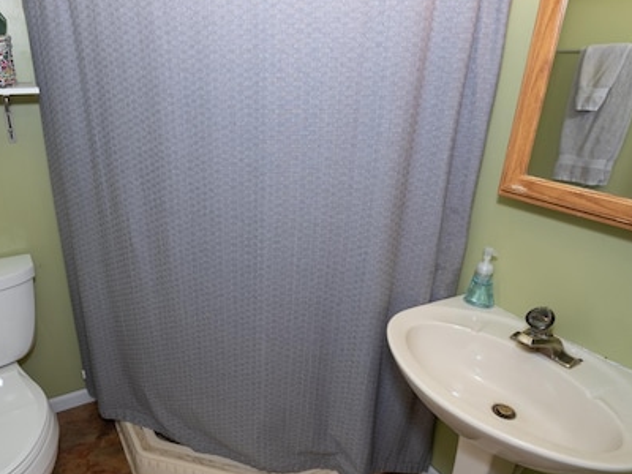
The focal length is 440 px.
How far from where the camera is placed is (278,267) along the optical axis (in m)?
1.36

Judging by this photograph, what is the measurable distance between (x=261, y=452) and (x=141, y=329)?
0.62m

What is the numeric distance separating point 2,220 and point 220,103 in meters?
0.98

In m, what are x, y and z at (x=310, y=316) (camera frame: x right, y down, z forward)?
(-0.03, 0.25, 1.40)

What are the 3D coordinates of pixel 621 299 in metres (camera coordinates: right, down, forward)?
(0.70, 0.15, 1.14)

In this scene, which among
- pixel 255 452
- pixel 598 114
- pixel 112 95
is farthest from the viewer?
pixel 255 452

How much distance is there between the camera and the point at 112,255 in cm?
151

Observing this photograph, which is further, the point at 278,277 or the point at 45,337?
the point at 45,337

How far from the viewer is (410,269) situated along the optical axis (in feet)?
4.49

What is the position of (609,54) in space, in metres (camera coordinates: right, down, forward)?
(0.63, -0.40, 1.08)

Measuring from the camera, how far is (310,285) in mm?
1361

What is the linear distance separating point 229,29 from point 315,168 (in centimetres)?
43

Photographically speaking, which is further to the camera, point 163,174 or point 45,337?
point 45,337

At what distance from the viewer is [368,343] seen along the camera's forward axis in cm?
137

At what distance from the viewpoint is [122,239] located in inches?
57.8

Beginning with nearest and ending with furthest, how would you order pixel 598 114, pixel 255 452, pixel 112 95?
pixel 598 114 < pixel 112 95 < pixel 255 452

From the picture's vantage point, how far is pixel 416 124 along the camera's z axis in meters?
1.23

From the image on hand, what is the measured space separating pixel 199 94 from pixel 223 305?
669 millimetres

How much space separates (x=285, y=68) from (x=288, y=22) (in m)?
0.11

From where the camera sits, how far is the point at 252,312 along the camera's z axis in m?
1.42

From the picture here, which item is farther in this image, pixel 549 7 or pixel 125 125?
pixel 125 125

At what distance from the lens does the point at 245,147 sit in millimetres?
1266

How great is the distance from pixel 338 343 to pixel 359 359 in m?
0.08
